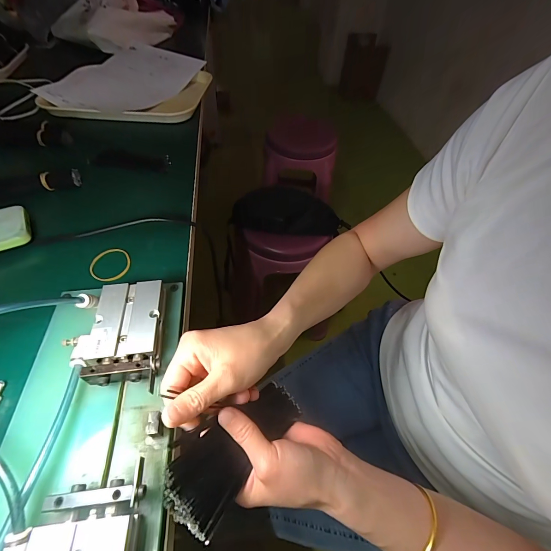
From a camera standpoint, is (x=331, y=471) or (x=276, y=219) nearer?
(x=331, y=471)

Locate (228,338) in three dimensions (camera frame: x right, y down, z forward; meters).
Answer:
(-0.038, 0.051, 0.233)

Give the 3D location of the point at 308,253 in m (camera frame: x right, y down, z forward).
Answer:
(0.086, -0.059, 0.767)

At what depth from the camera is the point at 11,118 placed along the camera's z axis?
525mm

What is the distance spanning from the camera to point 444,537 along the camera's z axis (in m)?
0.215

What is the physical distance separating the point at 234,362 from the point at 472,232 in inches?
8.23

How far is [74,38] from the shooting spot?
742mm

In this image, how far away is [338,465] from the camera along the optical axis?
226 millimetres

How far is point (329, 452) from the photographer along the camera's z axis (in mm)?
231

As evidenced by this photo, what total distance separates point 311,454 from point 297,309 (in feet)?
0.386

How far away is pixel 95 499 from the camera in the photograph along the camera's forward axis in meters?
0.180

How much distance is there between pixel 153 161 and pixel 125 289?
0.286m

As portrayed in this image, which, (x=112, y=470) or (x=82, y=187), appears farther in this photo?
(x=82, y=187)

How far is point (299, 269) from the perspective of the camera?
784 millimetres

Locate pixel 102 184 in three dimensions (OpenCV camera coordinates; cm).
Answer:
(-25.6, -13.5, 43.0)

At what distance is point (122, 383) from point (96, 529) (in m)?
0.095

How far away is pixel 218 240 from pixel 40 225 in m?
0.534

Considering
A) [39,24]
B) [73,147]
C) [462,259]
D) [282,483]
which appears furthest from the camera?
[39,24]

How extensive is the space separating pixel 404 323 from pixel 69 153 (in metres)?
0.588

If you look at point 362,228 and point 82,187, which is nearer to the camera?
point 362,228

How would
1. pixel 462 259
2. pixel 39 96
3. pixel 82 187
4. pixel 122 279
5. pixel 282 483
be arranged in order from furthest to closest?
pixel 39 96, pixel 82 187, pixel 122 279, pixel 462 259, pixel 282 483

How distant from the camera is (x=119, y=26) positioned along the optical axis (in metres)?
0.738

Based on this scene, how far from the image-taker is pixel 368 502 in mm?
215
